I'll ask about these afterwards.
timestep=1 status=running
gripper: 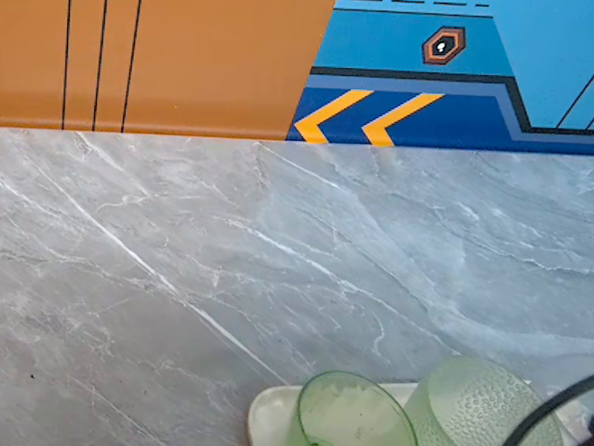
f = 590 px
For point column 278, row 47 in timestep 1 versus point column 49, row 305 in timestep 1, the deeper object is point column 278, row 47 in timestep 1.
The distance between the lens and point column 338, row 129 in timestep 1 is 791 millimeters.
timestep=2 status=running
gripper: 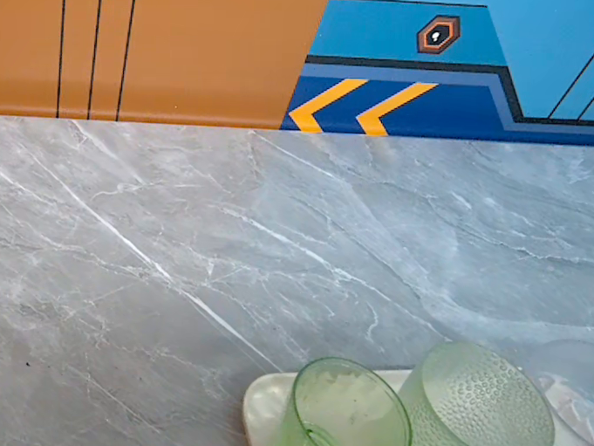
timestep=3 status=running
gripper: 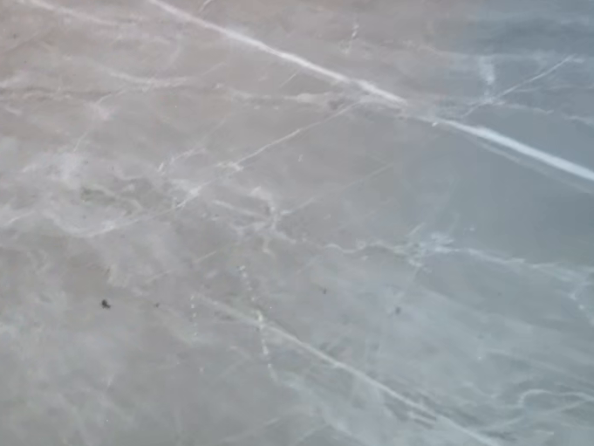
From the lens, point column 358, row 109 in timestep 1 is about 777 millimeters away.
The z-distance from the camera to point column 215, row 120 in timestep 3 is 261 millimeters.
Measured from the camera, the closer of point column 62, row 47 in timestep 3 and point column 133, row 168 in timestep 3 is point column 133, row 168 in timestep 3.
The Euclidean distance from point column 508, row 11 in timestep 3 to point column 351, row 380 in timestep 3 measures 214 millimeters.
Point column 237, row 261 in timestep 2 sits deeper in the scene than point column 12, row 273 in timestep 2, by 101 millimeters.
